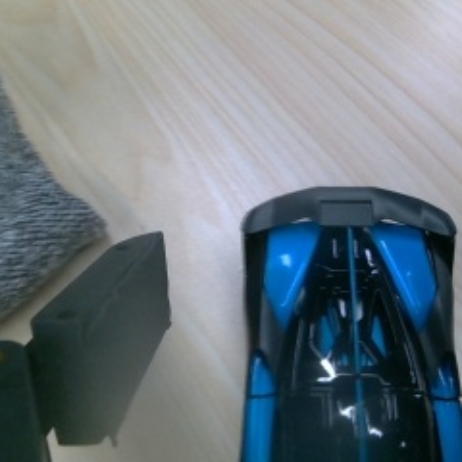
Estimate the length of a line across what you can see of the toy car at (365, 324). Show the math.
True size ≈ 6.0 cm
Opposite edges: (249, 324), (451, 324)
Size in the image = 451 - 249 = 202 px
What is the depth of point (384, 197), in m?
0.137
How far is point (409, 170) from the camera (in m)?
0.182
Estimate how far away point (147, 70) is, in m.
0.212
